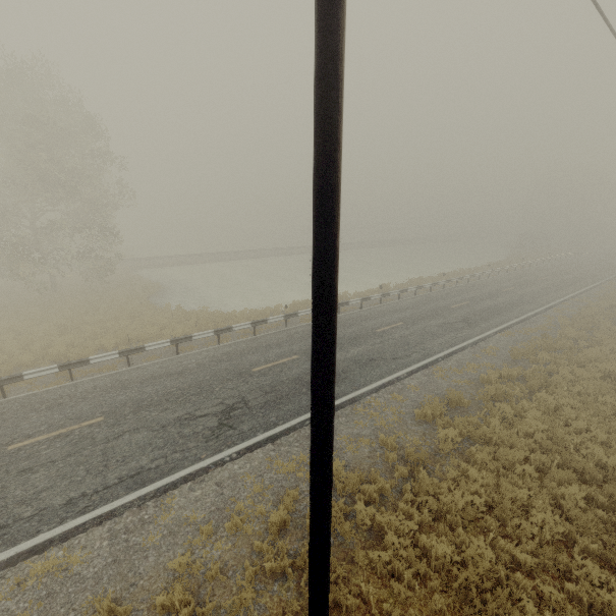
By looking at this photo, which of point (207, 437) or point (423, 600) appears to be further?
point (207, 437)

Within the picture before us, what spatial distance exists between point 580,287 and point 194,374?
3152cm

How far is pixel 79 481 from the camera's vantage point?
7766 millimetres

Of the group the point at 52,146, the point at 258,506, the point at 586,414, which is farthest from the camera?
the point at 52,146

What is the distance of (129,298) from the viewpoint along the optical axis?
23.5m

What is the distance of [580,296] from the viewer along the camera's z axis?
992 inches

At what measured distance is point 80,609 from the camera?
5.42 meters

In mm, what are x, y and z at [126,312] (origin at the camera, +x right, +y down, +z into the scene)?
(-11857, 278, 21328)

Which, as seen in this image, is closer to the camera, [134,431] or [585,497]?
[585,497]

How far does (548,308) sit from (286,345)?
18.5 m

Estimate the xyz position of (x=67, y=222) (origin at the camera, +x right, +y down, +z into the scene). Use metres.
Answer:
(-17.03, -6.05, 23.17)

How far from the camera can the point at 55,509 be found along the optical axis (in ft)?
23.1

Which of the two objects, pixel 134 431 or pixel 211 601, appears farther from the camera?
pixel 134 431

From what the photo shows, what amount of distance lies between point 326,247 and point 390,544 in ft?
20.6

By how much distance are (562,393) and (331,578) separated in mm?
10545

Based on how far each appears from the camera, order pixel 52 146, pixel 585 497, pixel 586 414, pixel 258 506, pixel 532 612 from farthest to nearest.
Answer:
pixel 52 146 → pixel 586 414 → pixel 585 497 → pixel 258 506 → pixel 532 612

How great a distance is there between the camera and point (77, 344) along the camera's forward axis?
16.3 meters

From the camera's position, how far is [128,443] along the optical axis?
8.99 meters

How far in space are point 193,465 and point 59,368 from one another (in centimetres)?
777
